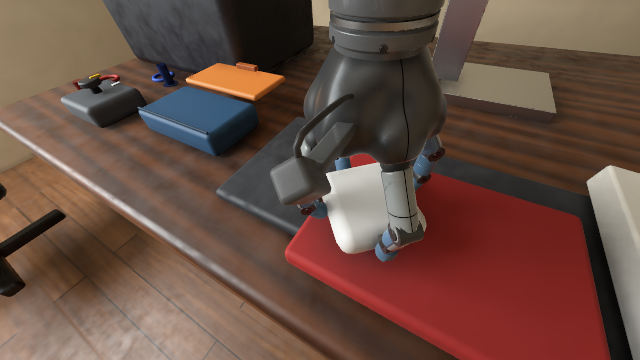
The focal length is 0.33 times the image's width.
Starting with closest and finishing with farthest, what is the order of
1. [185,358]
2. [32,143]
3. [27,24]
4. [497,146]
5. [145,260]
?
[497,146]
[32,143]
[185,358]
[145,260]
[27,24]

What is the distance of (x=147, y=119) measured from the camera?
480 millimetres

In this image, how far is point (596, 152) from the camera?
0.398m

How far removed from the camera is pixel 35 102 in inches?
25.44

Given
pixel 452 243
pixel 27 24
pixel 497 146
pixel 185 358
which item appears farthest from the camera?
pixel 27 24

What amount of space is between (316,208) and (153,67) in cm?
89.3

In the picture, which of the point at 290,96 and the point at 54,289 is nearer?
the point at 290,96

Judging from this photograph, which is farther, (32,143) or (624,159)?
(32,143)

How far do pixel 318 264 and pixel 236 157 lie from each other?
28.6cm

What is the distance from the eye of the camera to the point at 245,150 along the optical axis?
0.452m

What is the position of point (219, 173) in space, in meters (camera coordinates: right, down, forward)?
(-0.179, -0.012, 0.411)

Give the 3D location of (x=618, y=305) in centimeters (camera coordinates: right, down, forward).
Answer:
(28.9, 12.2, 22.3)

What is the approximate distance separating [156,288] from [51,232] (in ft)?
2.685

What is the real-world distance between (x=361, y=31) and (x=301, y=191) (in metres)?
0.085

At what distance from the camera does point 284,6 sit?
2.099 ft

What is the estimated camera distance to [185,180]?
40.3cm

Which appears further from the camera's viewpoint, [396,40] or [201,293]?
[201,293]

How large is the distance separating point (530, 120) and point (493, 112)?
0.067m

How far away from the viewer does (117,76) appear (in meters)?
0.721

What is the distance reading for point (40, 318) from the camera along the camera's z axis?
0.986 m

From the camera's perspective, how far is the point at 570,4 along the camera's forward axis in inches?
61.00

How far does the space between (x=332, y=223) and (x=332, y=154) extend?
12.3cm

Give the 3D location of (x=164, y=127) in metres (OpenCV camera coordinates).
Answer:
(-0.312, -0.105, 0.463)
